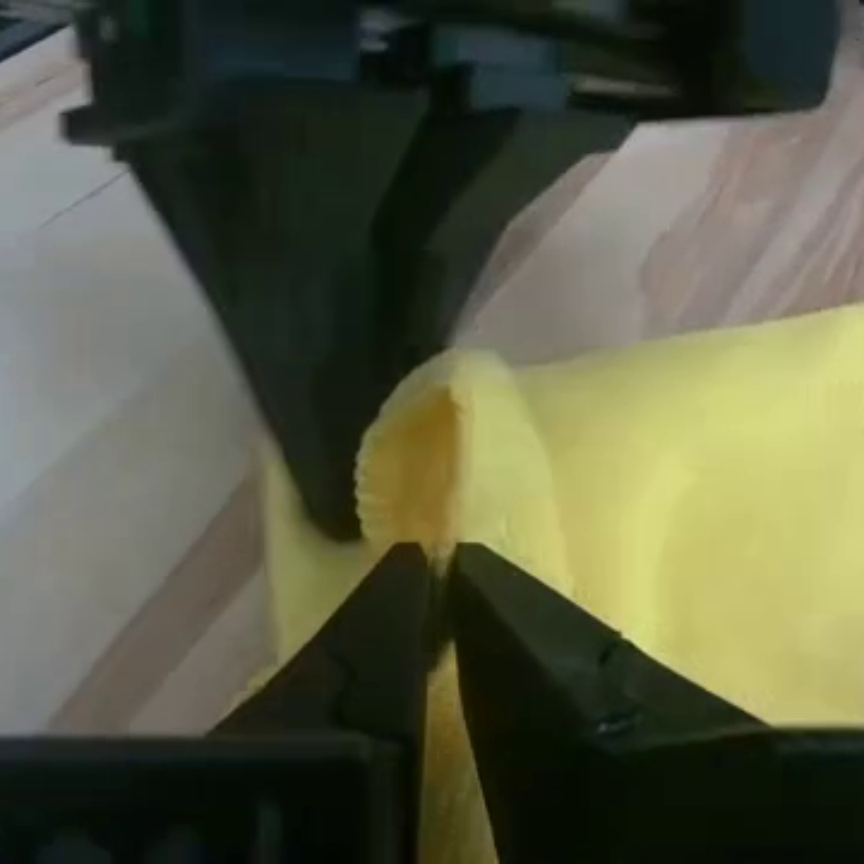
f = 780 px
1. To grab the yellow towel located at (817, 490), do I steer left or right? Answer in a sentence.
Horizontally, the yellow towel is offset from the gripper to the right.
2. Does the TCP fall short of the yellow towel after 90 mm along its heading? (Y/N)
N
